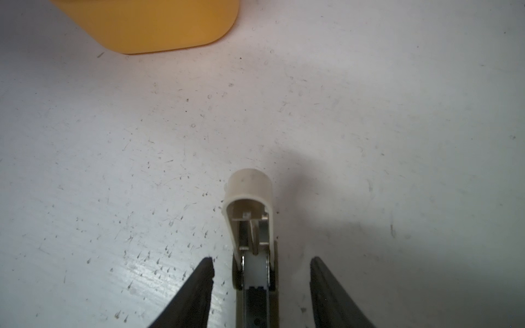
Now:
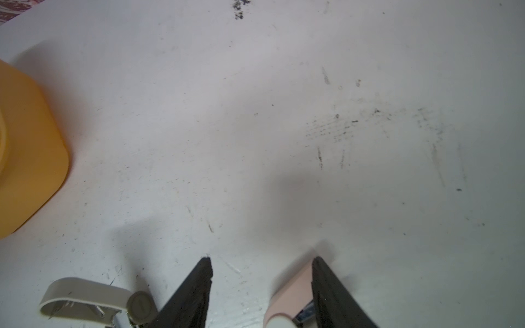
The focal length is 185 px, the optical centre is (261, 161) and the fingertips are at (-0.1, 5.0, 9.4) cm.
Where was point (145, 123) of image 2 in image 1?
[350, 43]
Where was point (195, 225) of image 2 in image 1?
[371, 212]
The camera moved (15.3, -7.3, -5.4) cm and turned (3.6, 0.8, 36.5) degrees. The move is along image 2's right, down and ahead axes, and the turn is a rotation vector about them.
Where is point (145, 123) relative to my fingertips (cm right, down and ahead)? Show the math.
Match in image 1: (350, 43)
Lens distortion: small
Corrected for the turn = (350, 43) rotated by (-3.6, -0.8, -36.5) degrees = (263, 31)
Shift in x = 263 - 145 = 118 px
Pixels from centre = 263 - 261 = 2 px
Depth = (focal length · move right - pixels from centre · move ahead) / shift = (185 · 15.3 - 2 · (-5.4)) / 118 = (2830.5 - (-10.8)) / 118 = 2841.3 / 118 = 24.1 cm
Right of the camera ≈ -15.3 cm
Down from the camera ≈ -4.6 cm
From the fingertips = (right, down, depth) - fingertips = (-15.3, -4.6, 24.1) - (-0.1, 5.0, 9.4) = (-15.2, -9.6, 14.7) cm
Between the fingers? no
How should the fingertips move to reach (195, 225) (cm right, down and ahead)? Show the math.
Match in image 1: (371, 212)
Lens distortion: small
Corrected for the turn = (371, 212) rotated by (-3.6, -0.8, -36.5) degrees = (381, 148)
Shift in x = 381 - 195 = 186 px
Pixels from centre = 381 - 261 = 120 px
Depth = (focal length · move right - pixels from centre · move ahead) / shift = (185 · 15.3 - 120 · (-5.4)) / 186 = (2830.5 - (-648)) / 186 = 3478.5 / 186 = 18.7 cm
Right of the camera ≈ -6.7 cm
Down from the camera ≈ 6.2 cm
From the fingertips = (right, down, depth) - fingertips = (-6.7, 6.2, 18.7) - (-0.1, 5.0, 9.4) = (-6.6, 1.2, 9.3) cm
Between the fingers? no
